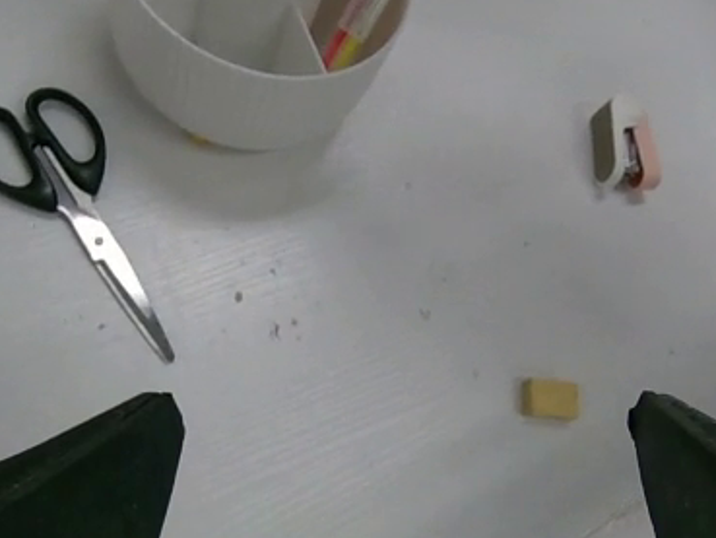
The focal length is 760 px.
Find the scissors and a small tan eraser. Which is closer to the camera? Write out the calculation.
Scissors: pixel (49, 164), depth ≈ 38.5 cm
Small tan eraser: pixel (544, 397), depth ≈ 45.5 cm
Compare the depths: 38.5 < 45.5
Closer to the camera: scissors
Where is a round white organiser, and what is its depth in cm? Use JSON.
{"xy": [290, 101], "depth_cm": 36.8}
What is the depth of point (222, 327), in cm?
40.2
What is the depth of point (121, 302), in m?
0.385
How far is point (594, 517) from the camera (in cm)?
45.6
